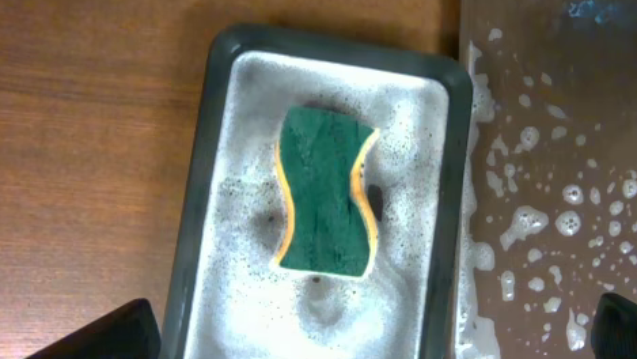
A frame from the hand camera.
* **the green sponge seen at (328, 192) sideways correction:** Left by 1.4 inches.
* **the small black tray seen at (194, 233) lateral position vs fingertips:** Left by 5.2 inches.
